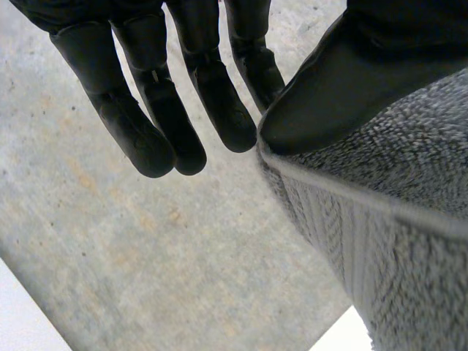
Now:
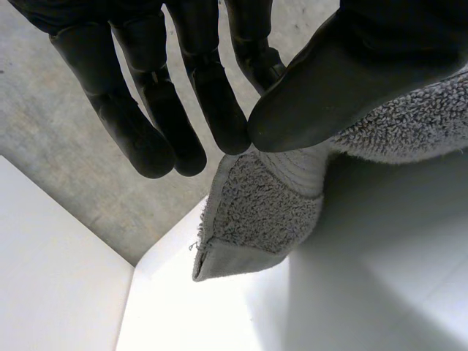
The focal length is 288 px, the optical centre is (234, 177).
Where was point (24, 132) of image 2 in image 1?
[91, 313]
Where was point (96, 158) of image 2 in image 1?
[157, 341]
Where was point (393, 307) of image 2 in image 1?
out of view
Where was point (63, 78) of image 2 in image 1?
[137, 259]
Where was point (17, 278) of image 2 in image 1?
out of view
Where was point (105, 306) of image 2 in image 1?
out of view
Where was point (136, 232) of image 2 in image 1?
out of view
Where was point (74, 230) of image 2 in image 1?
out of view
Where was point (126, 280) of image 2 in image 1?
out of view
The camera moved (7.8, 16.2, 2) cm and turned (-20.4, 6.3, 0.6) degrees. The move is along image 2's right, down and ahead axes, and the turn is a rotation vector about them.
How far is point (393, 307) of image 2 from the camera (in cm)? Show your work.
Match in image 1: out of view, so can't triangulate
Estimated depth ≈ 17.6 cm
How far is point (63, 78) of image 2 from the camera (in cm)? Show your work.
Match in image 1: (137, 259)
Lens distortion: small
Corrected for the turn = (137, 259) rotated by (20.4, -6.3, -0.6) degrees = (105, 157)
Shift in y = 157 − 78 = 79 px
Pixels from centre = 157 − 177 = -20 px
Depth = (focal length × move down − pixels from centre × move ahead) / shift = (288 × 16.2 − (-20) × 2) / 79 = (4665.6 − (-40)) / 79 = 4705.6 / 79 = 59.6 cm
